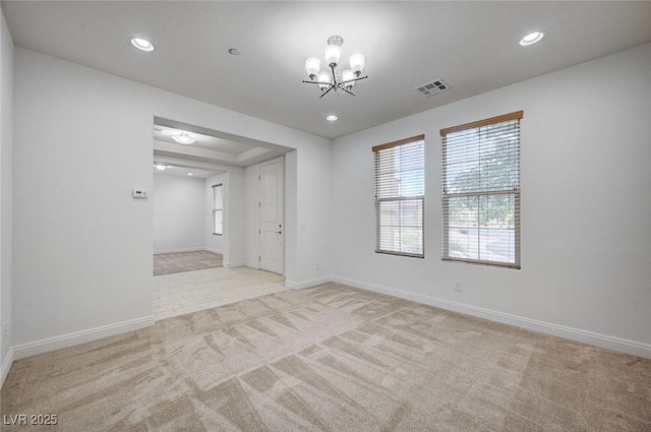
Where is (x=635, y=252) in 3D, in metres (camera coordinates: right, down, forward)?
(2.89, 0.34, 2.46)

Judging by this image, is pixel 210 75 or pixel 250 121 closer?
pixel 210 75

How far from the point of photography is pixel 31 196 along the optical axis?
2467 mm

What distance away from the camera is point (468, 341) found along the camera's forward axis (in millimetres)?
2730

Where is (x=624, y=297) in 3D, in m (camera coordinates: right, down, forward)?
(2.83, 0.77, 2.51)

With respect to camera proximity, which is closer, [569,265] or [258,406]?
[258,406]

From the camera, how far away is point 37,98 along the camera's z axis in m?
2.51

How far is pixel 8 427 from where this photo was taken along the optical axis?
1613 millimetres

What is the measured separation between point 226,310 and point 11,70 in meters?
3.21

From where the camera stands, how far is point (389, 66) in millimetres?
2738

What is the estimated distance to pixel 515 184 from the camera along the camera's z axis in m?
3.12

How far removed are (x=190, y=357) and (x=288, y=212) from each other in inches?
117

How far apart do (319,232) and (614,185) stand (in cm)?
393

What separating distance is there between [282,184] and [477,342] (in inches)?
177

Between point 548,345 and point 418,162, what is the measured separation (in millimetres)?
2642

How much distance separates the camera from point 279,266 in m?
5.96

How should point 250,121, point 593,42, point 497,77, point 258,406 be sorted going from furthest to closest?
point 250,121 → point 497,77 → point 593,42 → point 258,406

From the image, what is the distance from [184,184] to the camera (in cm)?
967

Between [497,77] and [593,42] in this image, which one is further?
[497,77]

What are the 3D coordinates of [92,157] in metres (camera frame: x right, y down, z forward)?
(-2.45, -0.62, 2.77)

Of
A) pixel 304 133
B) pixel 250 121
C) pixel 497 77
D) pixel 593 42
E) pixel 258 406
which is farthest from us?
pixel 304 133

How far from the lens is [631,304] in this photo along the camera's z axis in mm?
2473

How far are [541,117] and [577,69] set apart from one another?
51 centimetres
